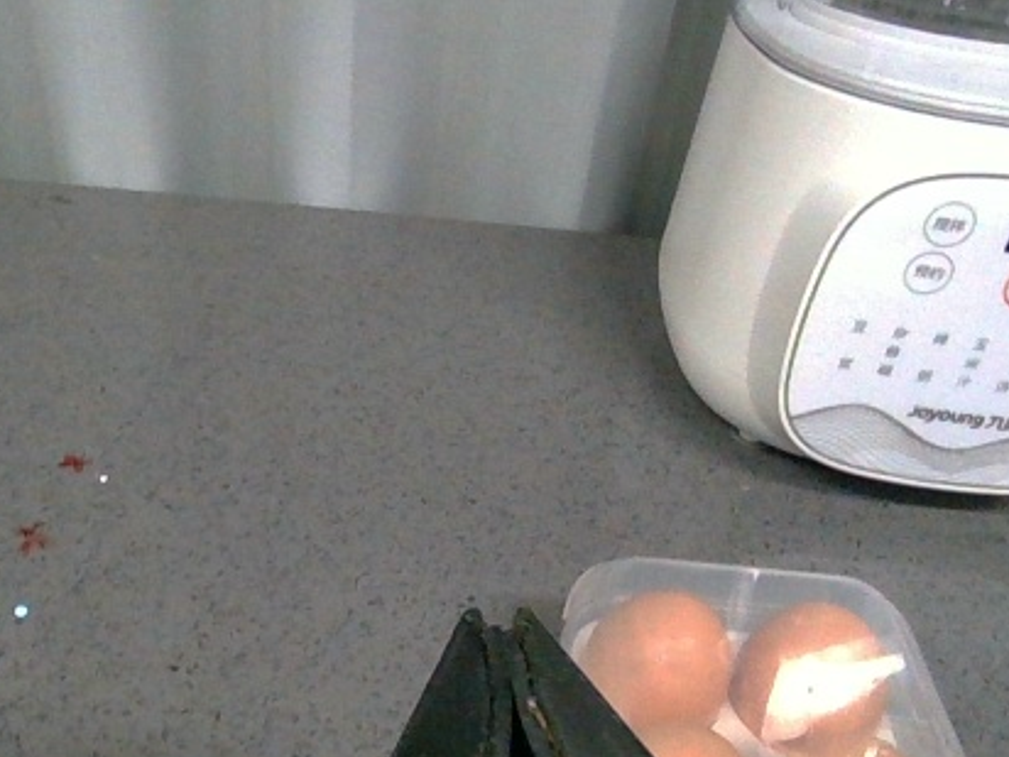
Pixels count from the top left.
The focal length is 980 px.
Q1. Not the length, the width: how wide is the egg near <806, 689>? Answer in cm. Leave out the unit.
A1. 4.0

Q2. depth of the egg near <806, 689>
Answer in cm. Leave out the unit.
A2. 26.1

